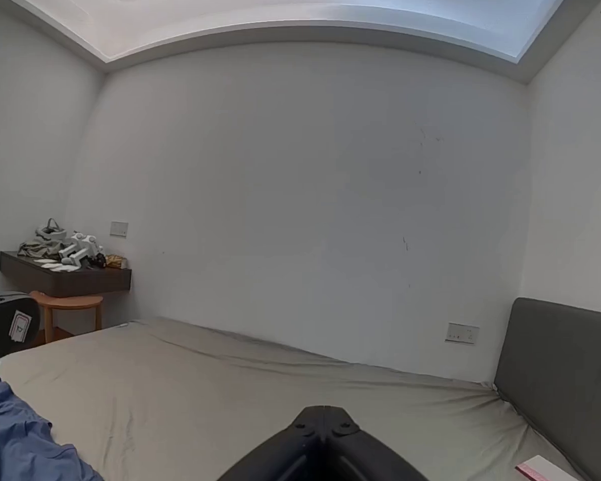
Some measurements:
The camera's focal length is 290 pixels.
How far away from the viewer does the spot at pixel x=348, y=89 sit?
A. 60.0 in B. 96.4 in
A
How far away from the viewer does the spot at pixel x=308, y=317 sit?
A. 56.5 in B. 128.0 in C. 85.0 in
A
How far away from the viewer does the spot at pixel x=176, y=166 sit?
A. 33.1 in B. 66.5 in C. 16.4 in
B
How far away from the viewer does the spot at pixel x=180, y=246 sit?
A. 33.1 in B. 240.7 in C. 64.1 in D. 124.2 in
C
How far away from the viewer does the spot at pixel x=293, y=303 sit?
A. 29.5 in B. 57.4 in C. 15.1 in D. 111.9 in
B
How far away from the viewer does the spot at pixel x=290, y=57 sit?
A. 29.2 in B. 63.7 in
B
